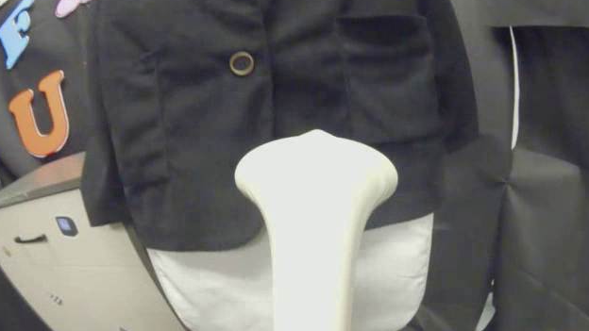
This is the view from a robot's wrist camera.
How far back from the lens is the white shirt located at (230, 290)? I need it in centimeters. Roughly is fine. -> Looks like 33 cm.
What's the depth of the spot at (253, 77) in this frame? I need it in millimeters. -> Approximately 274 mm.
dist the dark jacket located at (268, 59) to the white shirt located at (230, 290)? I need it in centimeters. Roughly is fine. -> The distance is about 30 cm.
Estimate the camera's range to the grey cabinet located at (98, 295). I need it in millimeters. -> That's 430 mm.
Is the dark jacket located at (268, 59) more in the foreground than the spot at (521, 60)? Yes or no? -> Yes
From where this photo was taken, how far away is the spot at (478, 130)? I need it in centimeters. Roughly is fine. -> The camera is 39 cm from the spot at (478, 130).
